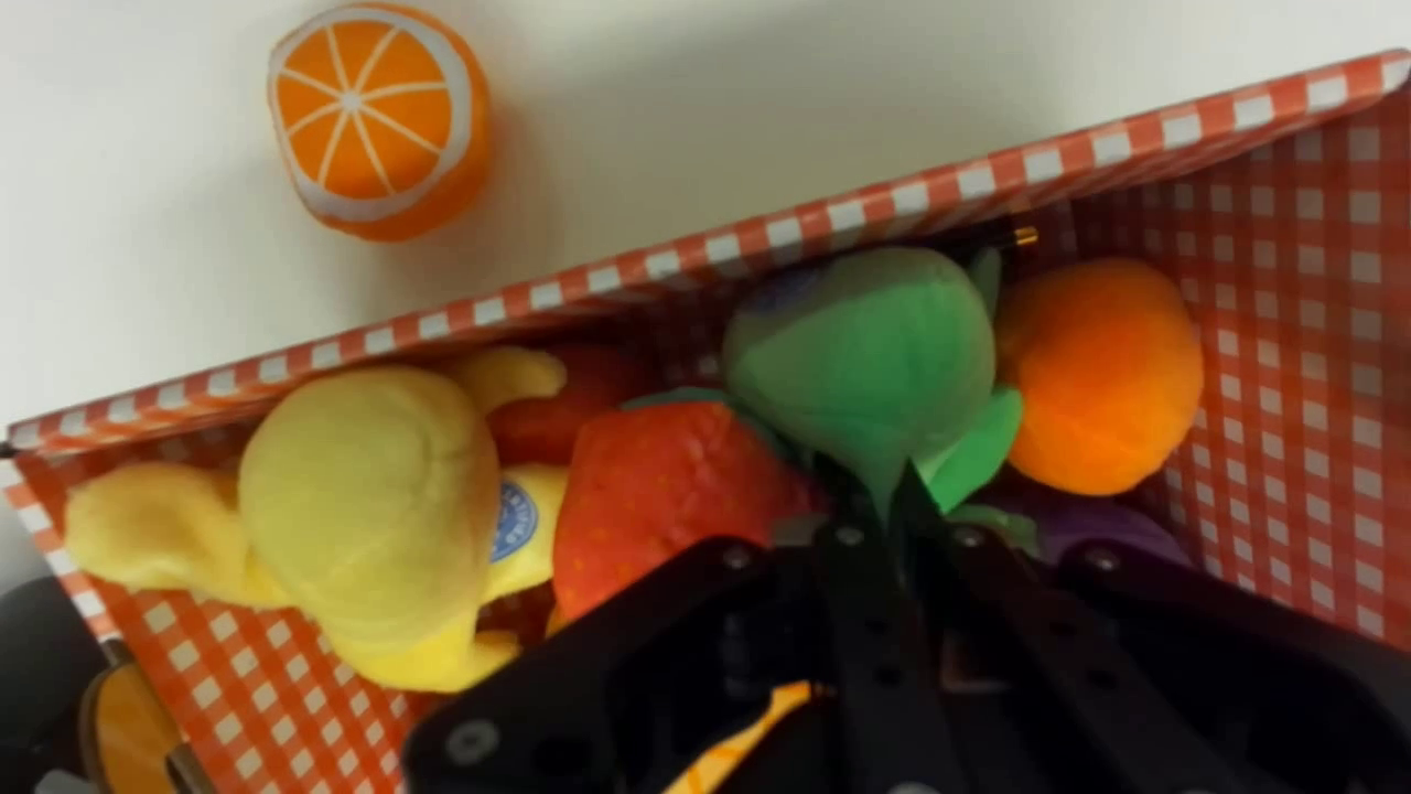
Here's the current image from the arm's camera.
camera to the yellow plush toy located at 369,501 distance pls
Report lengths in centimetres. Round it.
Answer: Roughly 14 centimetres.
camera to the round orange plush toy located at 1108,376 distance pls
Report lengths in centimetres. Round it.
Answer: Roughly 18 centimetres.
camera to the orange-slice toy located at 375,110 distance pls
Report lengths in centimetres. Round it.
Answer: Roughly 18 centimetres.
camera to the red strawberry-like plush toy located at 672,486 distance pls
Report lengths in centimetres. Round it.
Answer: Roughly 16 centimetres.
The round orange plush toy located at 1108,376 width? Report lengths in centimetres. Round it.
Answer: Roughly 4 centimetres.
